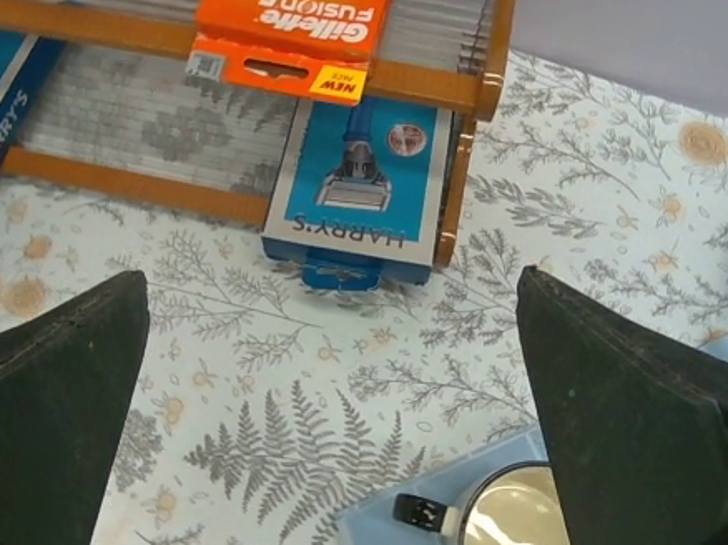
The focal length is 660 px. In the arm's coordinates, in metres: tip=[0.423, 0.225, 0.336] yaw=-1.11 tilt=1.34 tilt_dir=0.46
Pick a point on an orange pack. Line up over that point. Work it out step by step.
Orange pack: at (291, 12)
Going straight down, the gripper lands at: (351, 446)
Error right in the image ≈ -0.028 m
Error up in the image ≈ 0.202 m
Image right, in the arm's axes = (cos(yaw), sin(yaw)) = (cos(-1.11), sin(-1.11)) = (0.445, -0.896)
Image up, in the arm's axes = (-sin(yaw), cos(yaw)) = (0.896, 0.445)
Move = error right × image right + error up × image up = -0.028 × (0.445, -0.896) + 0.202 × (0.896, 0.445) = (0.169, 0.115) m
Goal = tip + move = (0.423, 0.225) + (0.169, 0.115) = (0.592, 0.340) m
Distance to move = √(0.169² + 0.115²) = 0.204 m
Already lined up (within 0.02 m)? 0.204 ≥ 0.02, so no
